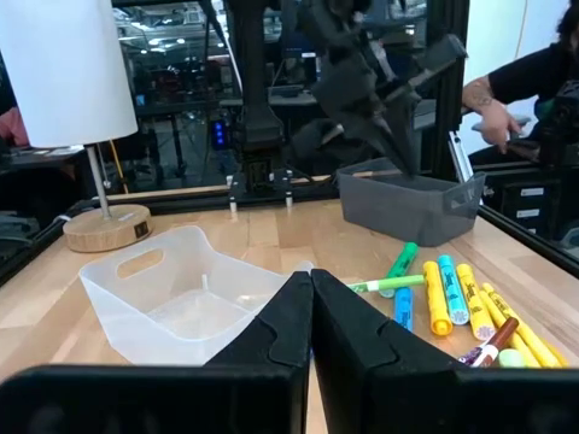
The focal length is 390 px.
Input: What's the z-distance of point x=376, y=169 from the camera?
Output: Point x=376, y=169 sits about 683 millimeters away.
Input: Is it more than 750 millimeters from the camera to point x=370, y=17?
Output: no
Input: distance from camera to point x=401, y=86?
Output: Approximately 383 millimeters.
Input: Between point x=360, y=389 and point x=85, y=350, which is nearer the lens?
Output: Point x=360, y=389, I think.
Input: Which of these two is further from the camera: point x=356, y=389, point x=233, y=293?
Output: Point x=233, y=293 is deeper.
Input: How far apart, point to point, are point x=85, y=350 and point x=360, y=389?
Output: My estimate is 394 millimeters.
